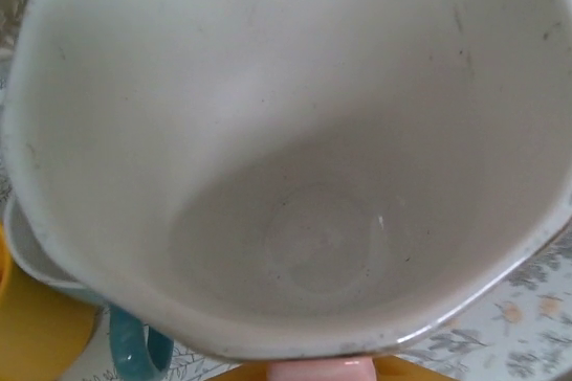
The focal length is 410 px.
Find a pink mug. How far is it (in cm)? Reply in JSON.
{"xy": [324, 197], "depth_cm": 16.3}
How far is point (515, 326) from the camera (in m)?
0.277
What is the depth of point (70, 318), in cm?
22.3
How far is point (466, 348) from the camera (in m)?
0.268
